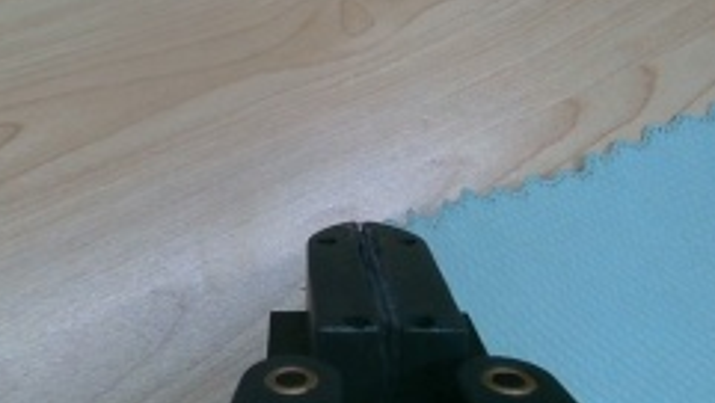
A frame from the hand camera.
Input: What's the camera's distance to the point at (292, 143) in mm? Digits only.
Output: 180
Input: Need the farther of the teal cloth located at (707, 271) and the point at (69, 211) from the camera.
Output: teal cloth located at (707, 271)
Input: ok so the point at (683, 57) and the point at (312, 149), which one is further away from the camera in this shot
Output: point at (683, 57)
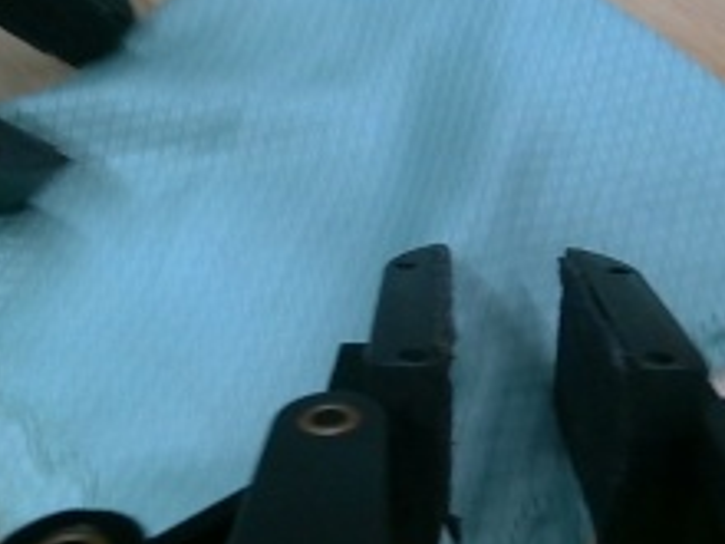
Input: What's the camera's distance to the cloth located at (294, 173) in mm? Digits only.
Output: 131
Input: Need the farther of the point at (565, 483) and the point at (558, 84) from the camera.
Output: point at (558, 84)
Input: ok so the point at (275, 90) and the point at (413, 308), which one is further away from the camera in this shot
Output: point at (275, 90)
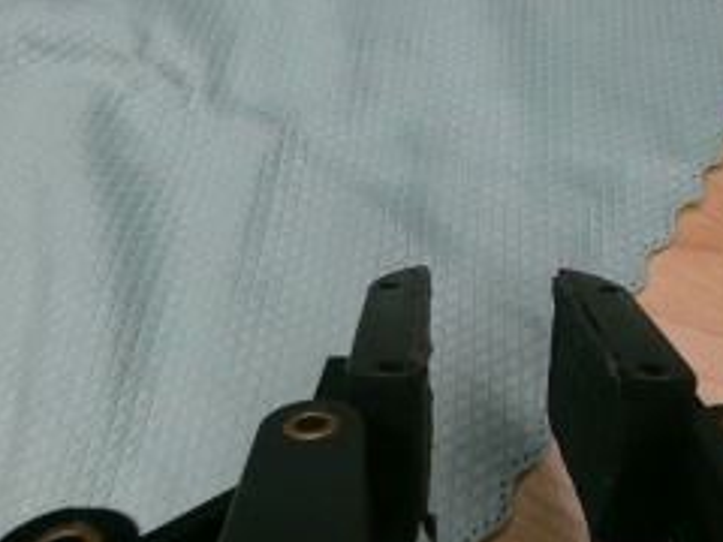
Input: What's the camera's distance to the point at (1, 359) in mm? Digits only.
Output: 139
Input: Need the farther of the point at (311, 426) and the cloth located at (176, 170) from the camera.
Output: cloth located at (176, 170)
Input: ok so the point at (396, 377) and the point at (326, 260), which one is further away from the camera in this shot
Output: point at (326, 260)
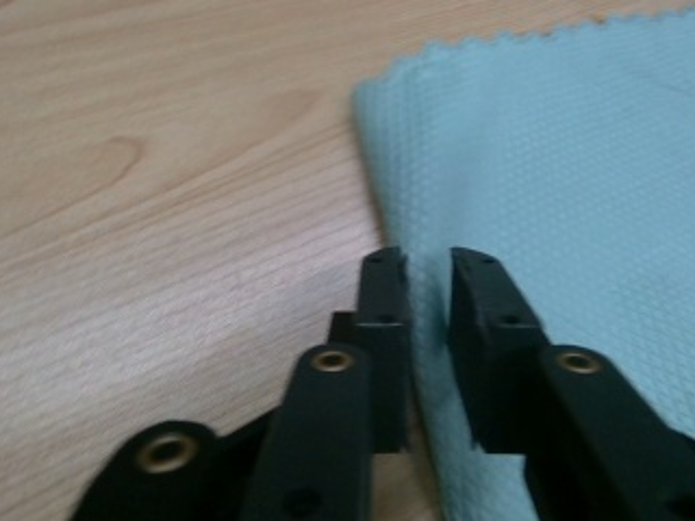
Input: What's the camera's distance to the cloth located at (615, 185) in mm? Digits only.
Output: 120
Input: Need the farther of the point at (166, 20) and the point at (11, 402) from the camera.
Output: point at (166, 20)
